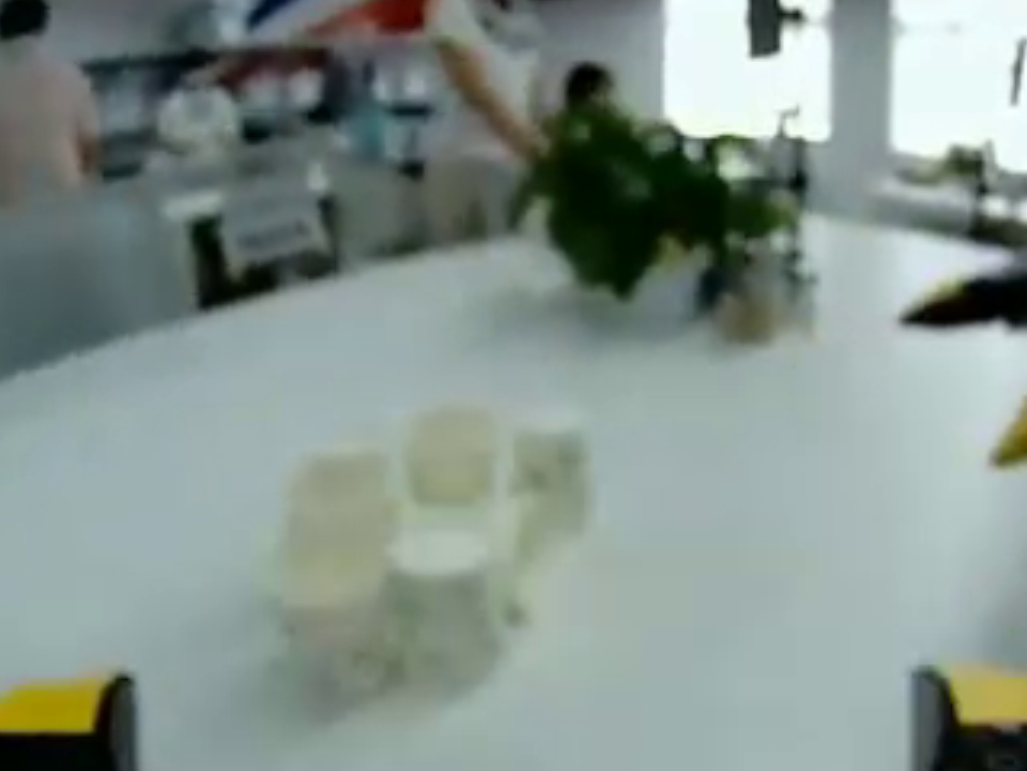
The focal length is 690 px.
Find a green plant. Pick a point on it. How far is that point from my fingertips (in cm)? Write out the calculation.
Where the fingertips would meet: at (496, 652), depth ≈ 12.4 cm
Green plant: at (633, 194), depth ≈ 79.3 cm
Forward = object depth − fingertip depth = 79.3 − 12.4 = 66.9 cm
Right of the fingertips ≈ 15.1 cm
Down from the fingertips ≈ -28.4 cm
Distance = √(forward² + right² + down²) = √(66.9² + 15.1² + (-28.4)²) = 74.2 cm
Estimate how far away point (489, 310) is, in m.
1.05
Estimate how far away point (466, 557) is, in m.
0.35
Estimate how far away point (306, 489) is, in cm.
41.9
